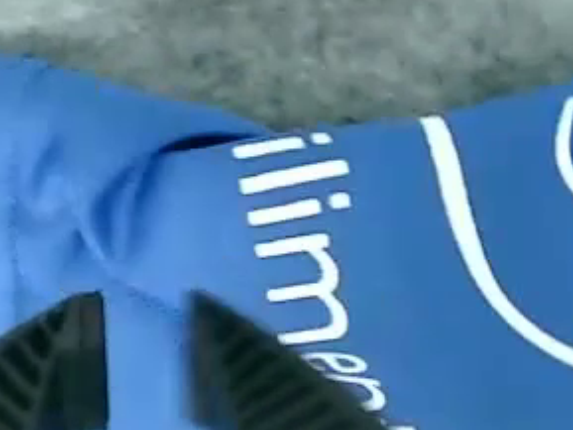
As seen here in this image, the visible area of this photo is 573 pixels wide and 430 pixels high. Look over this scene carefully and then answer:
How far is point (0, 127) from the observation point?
0.537ft

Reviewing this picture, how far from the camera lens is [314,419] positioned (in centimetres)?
10.5

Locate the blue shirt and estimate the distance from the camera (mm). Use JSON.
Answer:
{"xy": [516, 345], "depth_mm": 181}

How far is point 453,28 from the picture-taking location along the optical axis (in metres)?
0.177

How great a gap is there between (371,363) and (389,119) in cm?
4.7

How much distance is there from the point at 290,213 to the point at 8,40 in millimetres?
64

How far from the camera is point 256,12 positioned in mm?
172

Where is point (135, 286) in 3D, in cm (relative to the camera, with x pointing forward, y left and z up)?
(16.6, 2.8, -1.3)

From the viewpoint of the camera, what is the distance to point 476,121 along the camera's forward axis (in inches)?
6.99

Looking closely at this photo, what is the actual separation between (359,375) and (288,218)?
33 mm

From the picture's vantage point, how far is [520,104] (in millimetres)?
179

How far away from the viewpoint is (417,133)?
17.5 cm

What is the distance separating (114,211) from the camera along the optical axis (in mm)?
164

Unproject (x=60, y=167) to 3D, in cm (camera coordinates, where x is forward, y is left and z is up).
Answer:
(16.4, 4.2, 0.9)
